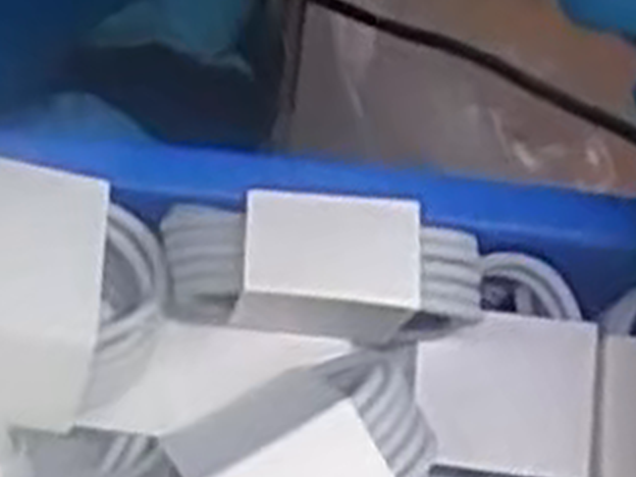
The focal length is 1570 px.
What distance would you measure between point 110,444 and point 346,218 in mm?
73

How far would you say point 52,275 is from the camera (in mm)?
325

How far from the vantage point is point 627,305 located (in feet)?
1.16

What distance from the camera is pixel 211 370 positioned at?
13.55 inches

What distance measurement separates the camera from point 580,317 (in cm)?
35.4

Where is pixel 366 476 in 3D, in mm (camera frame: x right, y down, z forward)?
(9, 46, 306)

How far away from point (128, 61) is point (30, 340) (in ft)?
0.91

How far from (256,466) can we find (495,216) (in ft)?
0.31

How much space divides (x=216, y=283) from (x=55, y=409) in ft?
0.14

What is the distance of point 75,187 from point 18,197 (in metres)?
0.01

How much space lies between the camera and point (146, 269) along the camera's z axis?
0.34m

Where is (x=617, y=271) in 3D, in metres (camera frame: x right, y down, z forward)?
(0.066, 0.007, 0.354)

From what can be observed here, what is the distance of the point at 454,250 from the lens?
337 millimetres

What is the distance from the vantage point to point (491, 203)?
36.5 centimetres

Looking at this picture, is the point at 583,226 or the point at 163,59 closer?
the point at 583,226

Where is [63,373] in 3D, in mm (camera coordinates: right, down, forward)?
(-52, 28, 323)

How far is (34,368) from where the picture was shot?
0.32 metres

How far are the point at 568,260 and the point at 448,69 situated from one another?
0.39m

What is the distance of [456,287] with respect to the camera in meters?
0.34
